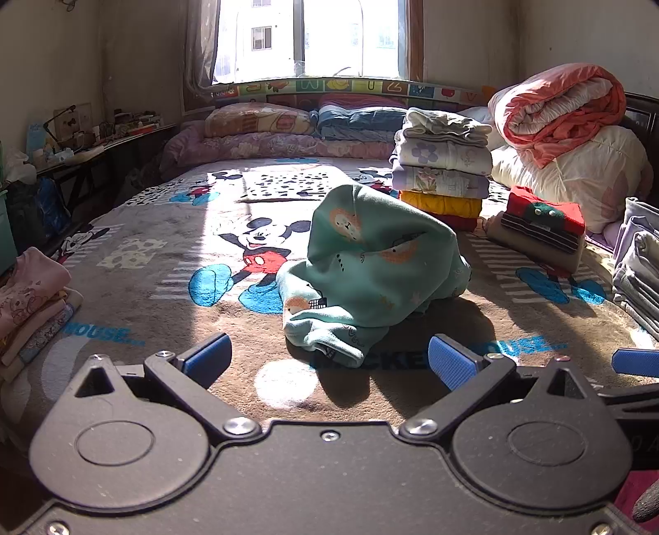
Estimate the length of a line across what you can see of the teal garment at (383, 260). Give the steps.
Actual span ≈ 20.4 cm
Edges: (325, 356), (415, 208)
Span in the image = √((415 − 325)² + (356 − 208)²) = 173 px
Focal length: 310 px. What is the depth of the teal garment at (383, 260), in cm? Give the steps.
Distance = focal length × actual span ÷ span in the image = 310 × 20.4 ÷ 173 = 36.6 cm
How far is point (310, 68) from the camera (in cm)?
165.8
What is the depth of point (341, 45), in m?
1.57
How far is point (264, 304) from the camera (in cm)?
43.9
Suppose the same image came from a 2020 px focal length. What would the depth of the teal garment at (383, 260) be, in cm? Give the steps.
Distance = focal length × actual span ÷ span in the image = 2020 × 20.4 ÷ 173 = 238.2 cm
